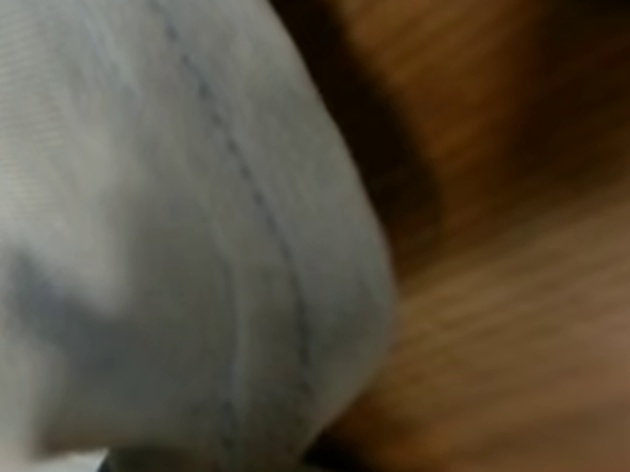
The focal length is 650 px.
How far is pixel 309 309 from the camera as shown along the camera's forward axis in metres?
0.081

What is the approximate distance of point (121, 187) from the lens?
7.6 centimetres

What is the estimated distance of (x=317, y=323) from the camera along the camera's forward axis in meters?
0.082

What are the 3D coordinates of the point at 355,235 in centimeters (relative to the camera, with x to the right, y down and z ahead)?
(0.4, 0.0, 7.7)

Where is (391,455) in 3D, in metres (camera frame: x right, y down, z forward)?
(0.011, 0.034, 0.108)

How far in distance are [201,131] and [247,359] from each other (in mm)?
30

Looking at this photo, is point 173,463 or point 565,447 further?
point 565,447

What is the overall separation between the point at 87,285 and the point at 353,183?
3.8 cm

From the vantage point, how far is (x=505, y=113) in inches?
2.77

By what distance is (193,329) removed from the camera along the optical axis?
84 millimetres

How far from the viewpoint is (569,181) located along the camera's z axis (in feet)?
0.242

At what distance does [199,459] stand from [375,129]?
0.043 meters

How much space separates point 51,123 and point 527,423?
0.247 feet

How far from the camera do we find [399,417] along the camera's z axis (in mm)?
102

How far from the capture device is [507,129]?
72 millimetres

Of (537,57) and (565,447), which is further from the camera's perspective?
(565,447)

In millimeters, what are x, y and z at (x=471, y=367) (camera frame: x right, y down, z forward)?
(20, 17, 94)

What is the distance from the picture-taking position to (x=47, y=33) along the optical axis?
6.8 centimetres

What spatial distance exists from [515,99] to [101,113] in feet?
0.146

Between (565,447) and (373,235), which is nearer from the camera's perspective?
(373,235)
